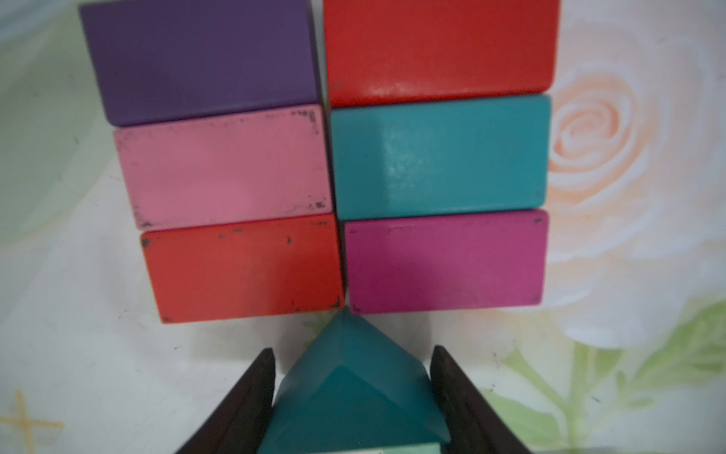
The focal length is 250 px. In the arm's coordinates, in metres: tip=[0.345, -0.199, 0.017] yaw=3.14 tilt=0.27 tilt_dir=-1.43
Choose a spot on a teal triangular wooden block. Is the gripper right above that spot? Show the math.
Teal triangular wooden block: at (353, 393)
Spot straight below the gripper: (355, 363)
Error right in the image ≈ 0.001 m
Error up in the image ≈ 0.010 m (measured parallel to the ground, though from here the point appears below the landing spot)
Image right, in the arm's axes = (cos(yaw), sin(yaw)) = (cos(3.14), sin(3.14)) = (-1.000, 0.002)
Image up, in the arm's axes = (-sin(yaw), cos(yaw)) = (-0.002, -1.000)
Move = error right * image right + error up * image up = 0.001 * (-1.000, 0.002) + 0.010 * (-0.002, -1.000) = (-0.001, -0.010) m
Goal = tip + move = (0.345, -0.199) + (-0.001, -0.010) = (0.344, -0.209) m
Distance to move = sqrt((-0.001)^2 + (-0.010)^2) = 0.010 m
Lined up (within 0.02 m)? 0.010 < 0.02, so yes
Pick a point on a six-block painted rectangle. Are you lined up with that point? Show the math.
Six-block painted rectangle: at (223, 168)
Spot straight below the gripper: (355, 363)
Error right in the image ≈ -0.039 m
Error up in the image ≈ 0.067 m
Image right, in the arm's axes = (cos(yaw), sin(yaw)) = (cos(3.14), sin(3.14)) = (-1.000, 0.002)
Image up, in the arm's axes = (-sin(yaw), cos(yaw)) = (-0.002, -1.000)
Move = error right * image right + error up * image up = -0.039 * (-1.000, 0.002) + 0.067 * (-0.002, -1.000) = (0.039, -0.067) m
Goal = tip + move = (0.345, -0.199) + (0.039, -0.067) = (0.384, -0.266) m
Distance to move = sqrt(0.039^2 + (-0.067)^2) = 0.078 m
Lined up (within 0.02 m)? 0.078 >= 0.02, so no
